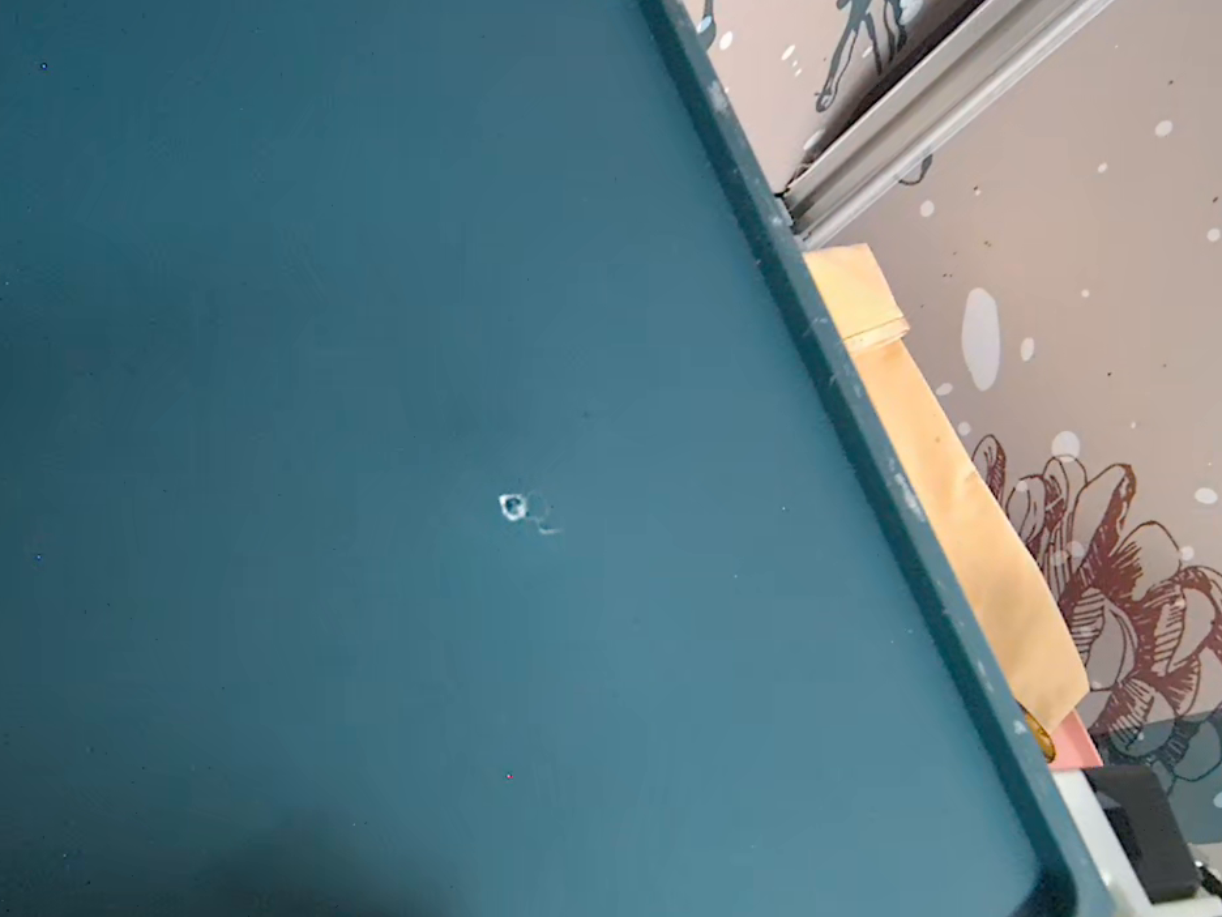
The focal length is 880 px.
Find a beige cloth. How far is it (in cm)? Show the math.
Pixel: (988, 558)
Edge pixels: (834, 249), (1067, 715)
Apparent size = sqrt((1067 - 834)**2 + (715 - 249)**2) = 521 px
Real size ~ 31.9 cm
Depth = focal length * real size / apparent size = 880 * 31.9 / 521 = 53.9 cm
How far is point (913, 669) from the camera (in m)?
0.162
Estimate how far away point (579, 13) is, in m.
0.171
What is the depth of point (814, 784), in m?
0.139
